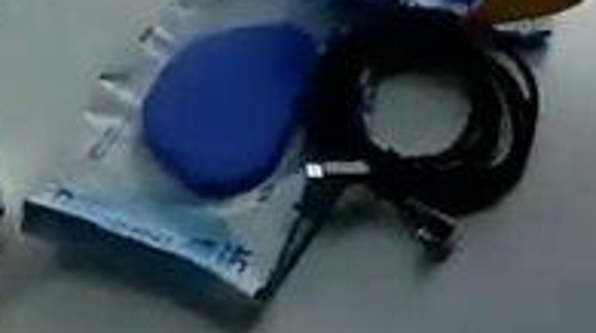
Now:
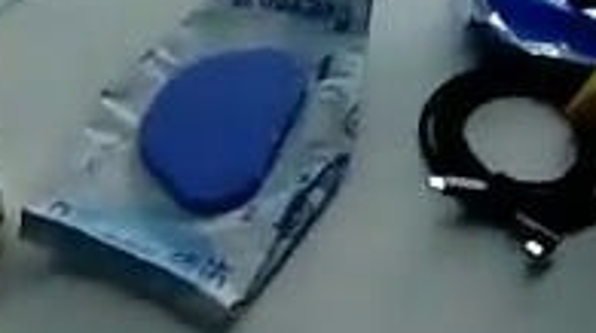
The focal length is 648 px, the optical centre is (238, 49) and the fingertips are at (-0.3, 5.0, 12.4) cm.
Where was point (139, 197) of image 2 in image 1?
[146, 181]
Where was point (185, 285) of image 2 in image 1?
[203, 273]
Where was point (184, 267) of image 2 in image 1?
[202, 253]
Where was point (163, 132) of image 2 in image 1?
[167, 113]
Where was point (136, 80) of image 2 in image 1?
[135, 62]
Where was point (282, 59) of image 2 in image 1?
[290, 34]
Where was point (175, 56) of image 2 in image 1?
[175, 35]
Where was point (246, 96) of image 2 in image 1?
[253, 73]
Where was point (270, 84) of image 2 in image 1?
[279, 59]
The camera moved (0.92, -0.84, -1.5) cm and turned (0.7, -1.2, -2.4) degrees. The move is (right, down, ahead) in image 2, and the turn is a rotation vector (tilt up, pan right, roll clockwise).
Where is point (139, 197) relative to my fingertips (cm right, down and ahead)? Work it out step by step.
Same point in image 1: (146, 181)
Lens distortion: too large to triangulate
Depth ~ 29.5 cm
Right of the camera ~ -4.7 cm
Down from the camera ~ 6.9 cm
From the fingertips = (right, down, depth) - fingertips = (-4.7, 6.9, 29.5) - (-0.3, 5.0, 12.4) = (-4.4, 1.9, 17.1) cm
Would closing now pinch that exact spot? no
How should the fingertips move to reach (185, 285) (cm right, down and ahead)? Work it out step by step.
Same point in image 1: (203, 273)
Lens distortion: small
Without the rotation = (203, 273) rotated by (-0.7, 1.2, 2.4) degrees = (207, 280)
Shift in x = 207 - 185 = 22 px
Pixels from centre = 207 - 238 = -31 px
Depth = (focal length * move right - pixels from centre * move ahead) / shift = (648 * 0.92 - (-31) * (-1.5)) / 22 = (596.16 - 46.5) / 22 = 549.66 / 22 = 25.0 cm
Right of the camera ~ -2.1 cm
Down from the camera ~ 9.6 cm
From the fingertips = (right, down, depth) - fingertips = (-2.1, 9.6, 25.0) - (-0.3, 5.0, 12.4) = (-1.8, 4.6, 12.6) cm
Would closing now pinch that exact spot? no
